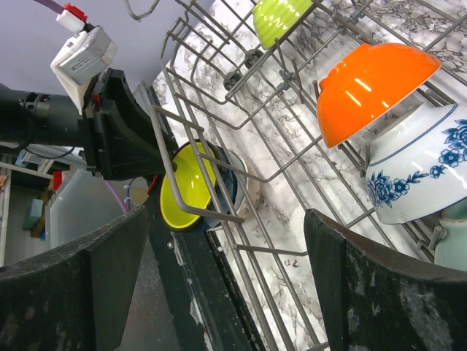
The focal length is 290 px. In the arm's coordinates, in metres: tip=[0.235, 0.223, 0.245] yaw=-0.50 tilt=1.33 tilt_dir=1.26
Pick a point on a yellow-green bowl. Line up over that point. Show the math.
Yellow-green bowl: at (274, 16)
Spot straight below the gripper: (358, 257)
Gap right in the picture: about -0.019 m
Gap up in the picture: about 0.285 m
Picture right, in the arm's axes = (cos(yaw), sin(yaw)) = (cos(-0.50), sin(-0.50)) = (0.878, -0.479)
Picture up, in the arm's axes = (-sin(yaw), cos(yaw)) = (0.479, 0.878)
Move = gap right * picture right + gap up * picture up = -0.019 * (0.878, -0.479) + 0.285 * (0.479, 0.878) = (0.120, 0.259) m
Goal = tip + move = (0.235, 0.223) + (0.120, 0.259) = (0.355, 0.482) m
Length of the move = sqrt(0.120^2 + 0.259^2) = 0.285 m
Already lined up (within 0.02 m)? 0.285 >= 0.02, so no
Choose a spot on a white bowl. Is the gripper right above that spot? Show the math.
White bowl: at (417, 168)
Spot straight below the gripper: (358, 257)
Gap right in the picture: about 0.084 m
Gap up in the picture: about 0.038 m
Picture right, in the arm's axes = (cos(yaw), sin(yaw)) = (cos(-0.50), sin(-0.50)) = (0.878, -0.479)
Picture up, in the arm's axes = (-sin(yaw), cos(yaw)) = (0.479, 0.878)
Move = gap right * picture right + gap up * picture up = 0.084 * (0.878, -0.479) + 0.038 * (0.479, 0.878) = (0.092, -0.007) m
Goal = tip + move = (0.235, 0.223) + (0.092, -0.007) = (0.327, 0.216) m
Length of the move = sqrt(0.092^2 + (-0.007)^2) = 0.092 m
Lined up (within 0.02 m)? 0.092 >= 0.02, so no
